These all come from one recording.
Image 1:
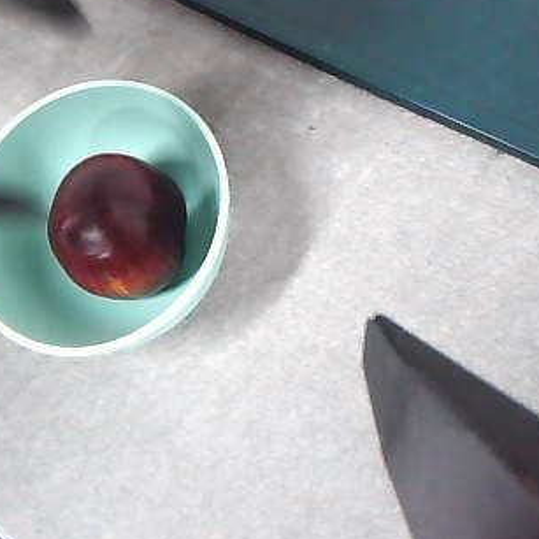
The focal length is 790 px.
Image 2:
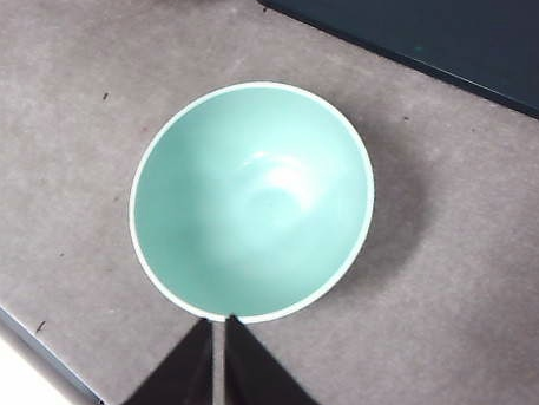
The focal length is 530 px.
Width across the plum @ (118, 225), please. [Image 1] 5.6 centimetres
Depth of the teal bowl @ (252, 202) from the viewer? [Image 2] 30.3 centimetres
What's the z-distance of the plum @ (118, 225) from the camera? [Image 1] 30.6 centimetres
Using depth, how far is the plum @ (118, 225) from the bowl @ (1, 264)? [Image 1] 6.1 centimetres
